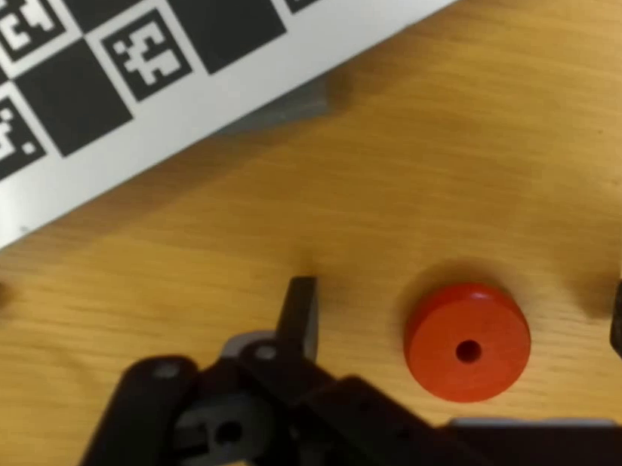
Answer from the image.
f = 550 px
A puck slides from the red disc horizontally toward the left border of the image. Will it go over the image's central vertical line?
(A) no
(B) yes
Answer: B
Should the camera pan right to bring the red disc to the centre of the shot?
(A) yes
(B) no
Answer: A
